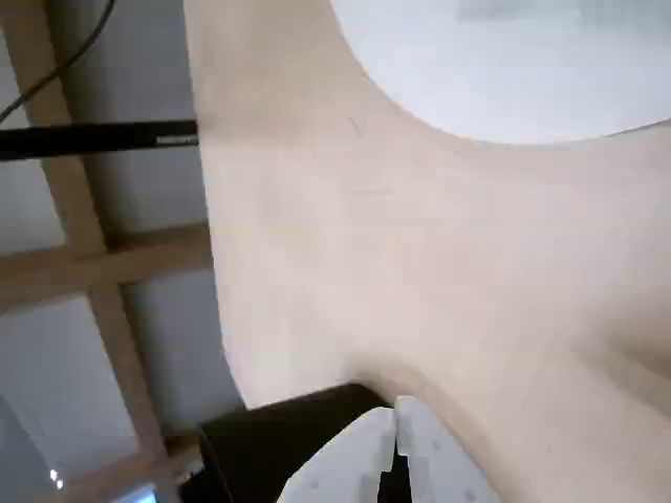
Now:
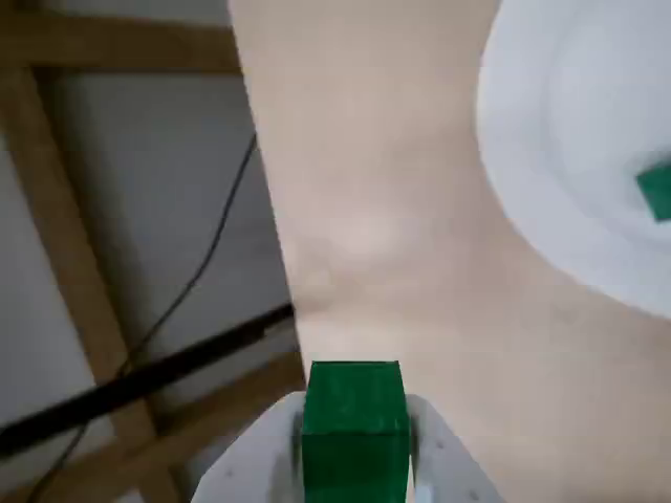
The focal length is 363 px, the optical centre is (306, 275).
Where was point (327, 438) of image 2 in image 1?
moved
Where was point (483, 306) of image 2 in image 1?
[306, 118]
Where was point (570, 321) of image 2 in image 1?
[364, 139]
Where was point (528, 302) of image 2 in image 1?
[338, 112]
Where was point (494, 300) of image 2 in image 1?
[314, 109]
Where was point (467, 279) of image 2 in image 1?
[297, 78]
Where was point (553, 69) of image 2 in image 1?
out of view
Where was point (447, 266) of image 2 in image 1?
[285, 59]
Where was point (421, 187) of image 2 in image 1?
out of view
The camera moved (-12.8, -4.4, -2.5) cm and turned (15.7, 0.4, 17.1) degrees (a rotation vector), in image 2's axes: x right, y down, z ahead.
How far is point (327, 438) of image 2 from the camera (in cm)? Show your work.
In image 1: it moved, so can't triangulate
Depth ≈ 9.1 cm
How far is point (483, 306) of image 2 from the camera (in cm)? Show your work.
In image 1: (306, 118)
Lens distortion: small
Corrected for the turn = (306, 118) rotated by (-15.7, -0.4, -17.1) degrees = (275, 231)
Shift in x = 275 − 483 = -208 px
Pixels from centre = 275 − 306 = -31 px
Depth = (focal length × move right − pixels from centre × move ahead) / shift = (363 × (-12.8) − (-31) × (-2.5)) / (-208) = (-4646.4 − 77.5) / (-208) = -4723.9 / (-208) = 22.7 cm
